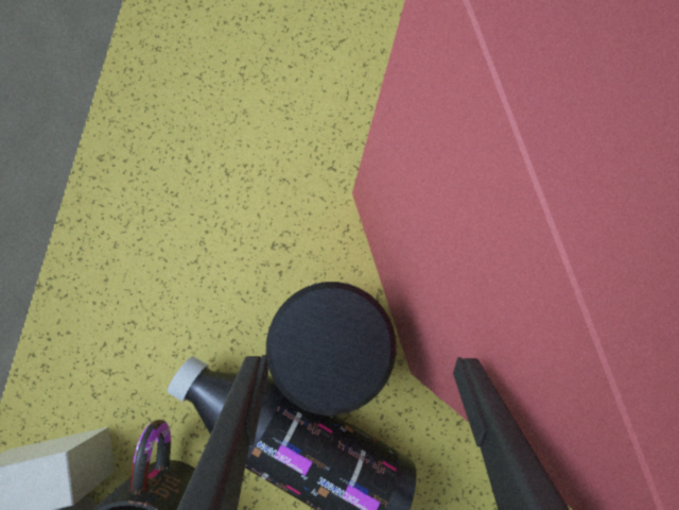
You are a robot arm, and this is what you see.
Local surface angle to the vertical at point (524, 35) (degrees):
90 deg
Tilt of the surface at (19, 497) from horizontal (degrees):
0 deg
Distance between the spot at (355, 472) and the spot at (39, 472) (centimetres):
21.0 cm
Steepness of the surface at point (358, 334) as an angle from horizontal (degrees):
0 deg
